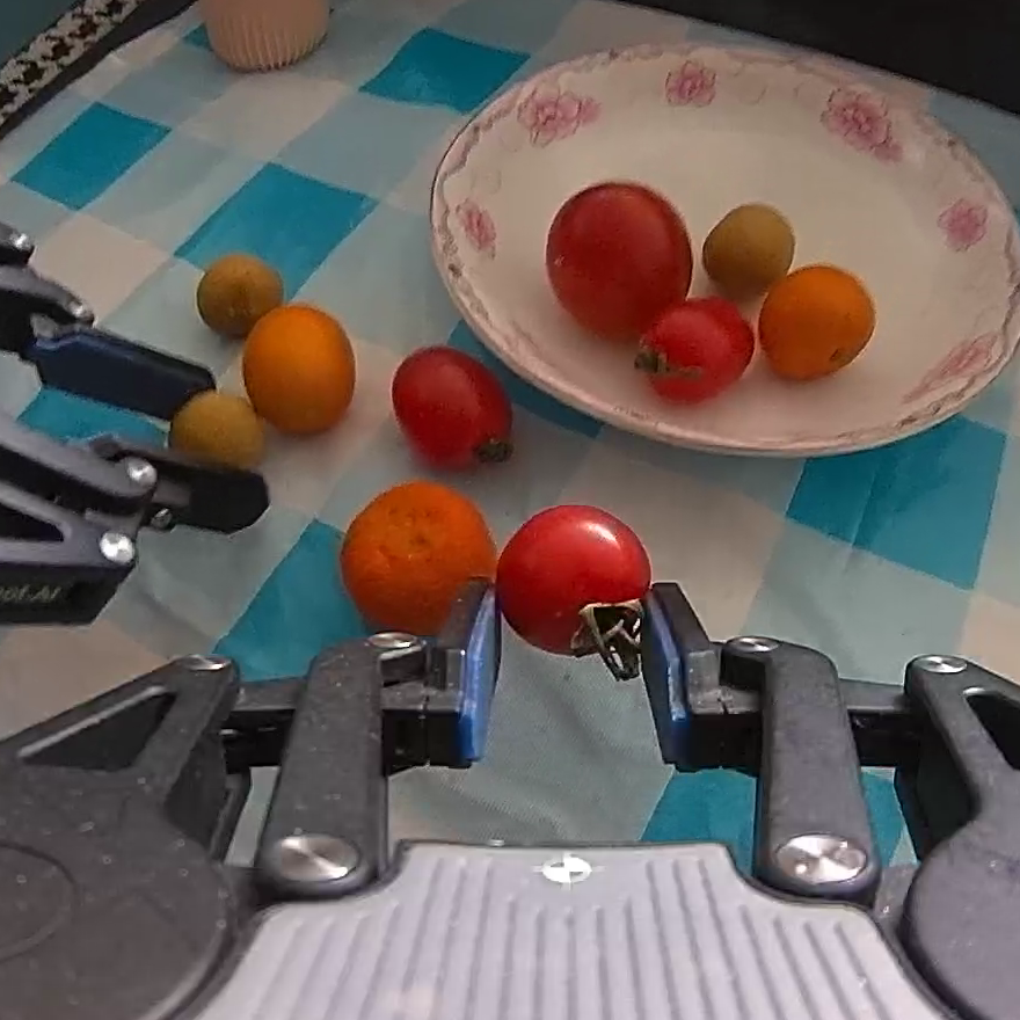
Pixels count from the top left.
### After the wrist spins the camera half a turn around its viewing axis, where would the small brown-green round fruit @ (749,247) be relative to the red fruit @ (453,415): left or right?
left

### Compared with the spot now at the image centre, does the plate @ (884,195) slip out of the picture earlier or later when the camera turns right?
later

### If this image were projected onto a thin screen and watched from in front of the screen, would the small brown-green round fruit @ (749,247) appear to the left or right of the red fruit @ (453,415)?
right

